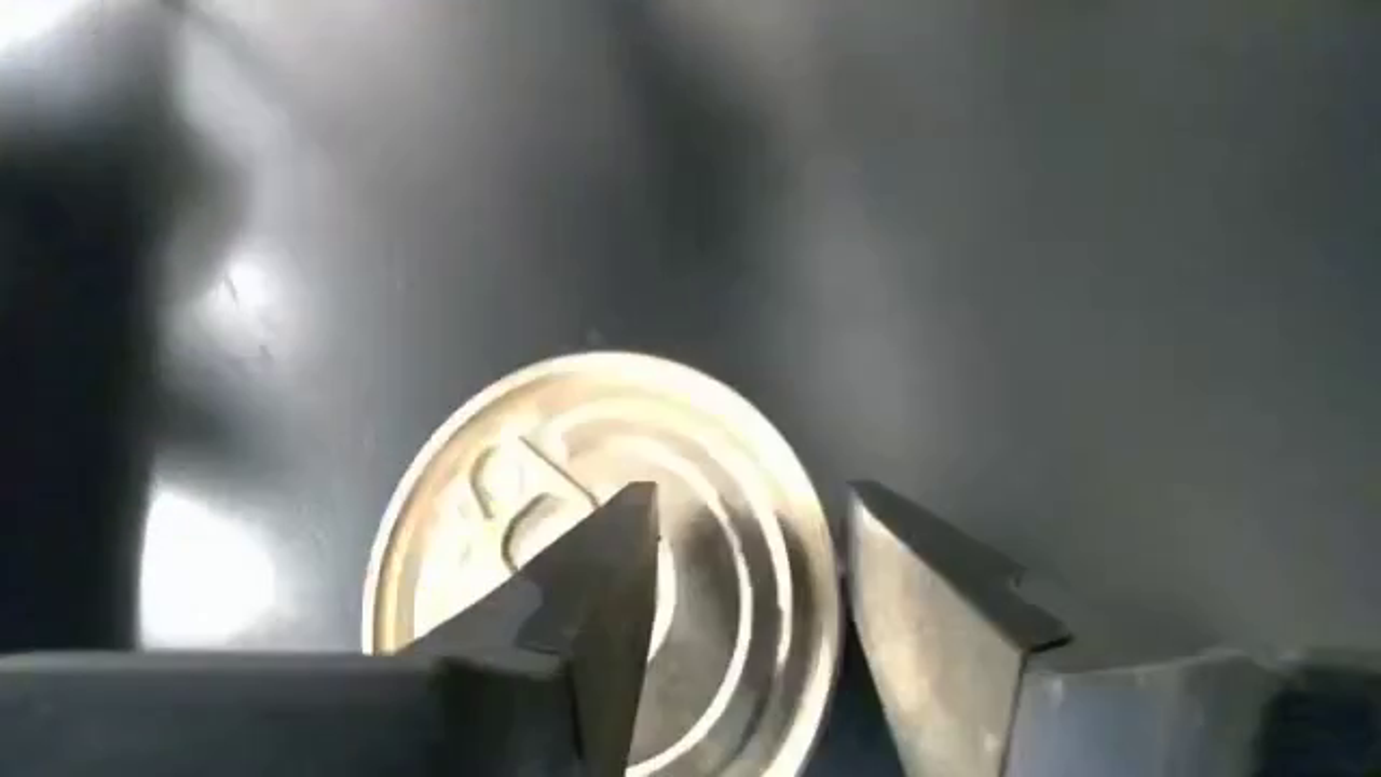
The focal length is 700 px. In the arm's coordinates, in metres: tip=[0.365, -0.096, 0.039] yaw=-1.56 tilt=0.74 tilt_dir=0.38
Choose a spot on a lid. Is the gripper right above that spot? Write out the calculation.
Lid: at (497, 497)
Where the gripper would land: (777, 528)
Error right in the image ~ -0.053 m
Error up in the image ~ 0.008 m
Image right, in the arm's axes = (cos(yaw), sin(yaw)) = (cos(-1.56), sin(-1.56)) = (0.011, -1.000)
Image up, in the arm's axes = (-sin(yaw), cos(yaw)) = (1.000, 0.011)
Move = error right * image right + error up * image up = -0.053 * (0.011, -1.000) + 0.008 * (1.000, 0.011) = (0.007, 0.053) m
Goal = tip + move = (0.365, -0.096) + (0.007, 0.053) = (0.372, -0.043) m
Length of the move = sqrt(0.007**2 + 0.053**2) = 0.053 m
Lined up (within 0.02 m)? 0.053 >= 0.02, so no
